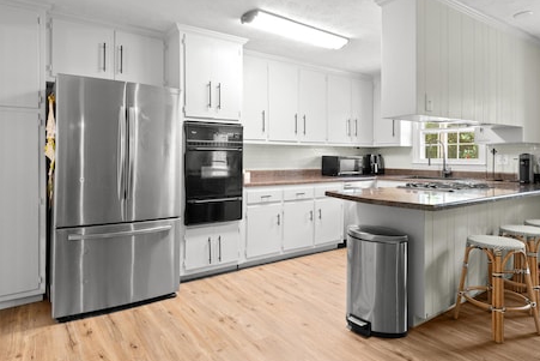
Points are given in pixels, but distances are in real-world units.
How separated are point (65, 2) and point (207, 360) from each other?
2.97m

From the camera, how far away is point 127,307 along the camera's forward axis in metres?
3.25

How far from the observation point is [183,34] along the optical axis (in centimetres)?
363

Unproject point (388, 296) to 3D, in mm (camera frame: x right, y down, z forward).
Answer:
(804, 779, 2555)

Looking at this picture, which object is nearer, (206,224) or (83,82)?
(83,82)

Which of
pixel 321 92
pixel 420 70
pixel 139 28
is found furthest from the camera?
pixel 321 92

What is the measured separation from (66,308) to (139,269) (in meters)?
0.57

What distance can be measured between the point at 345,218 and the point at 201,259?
214 cm

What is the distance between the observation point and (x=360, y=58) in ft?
15.6

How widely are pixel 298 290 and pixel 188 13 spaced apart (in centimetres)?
272

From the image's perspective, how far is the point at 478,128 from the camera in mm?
4288

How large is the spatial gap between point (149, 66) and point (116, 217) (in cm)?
161

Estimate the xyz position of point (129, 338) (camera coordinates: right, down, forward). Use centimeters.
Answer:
(-96, 107, 268)

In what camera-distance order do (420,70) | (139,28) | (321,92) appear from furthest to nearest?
(321,92) → (139,28) → (420,70)

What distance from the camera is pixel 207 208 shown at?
382 centimetres

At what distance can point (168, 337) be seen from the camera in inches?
106

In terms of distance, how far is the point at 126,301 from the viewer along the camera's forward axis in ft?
10.5

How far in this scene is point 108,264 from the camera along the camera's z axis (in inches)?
124

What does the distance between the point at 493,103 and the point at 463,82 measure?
587mm

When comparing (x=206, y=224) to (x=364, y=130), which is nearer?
(x=206, y=224)

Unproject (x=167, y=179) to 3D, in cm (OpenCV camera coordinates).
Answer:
(-91, -2, 338)

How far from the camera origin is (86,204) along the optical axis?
302cm
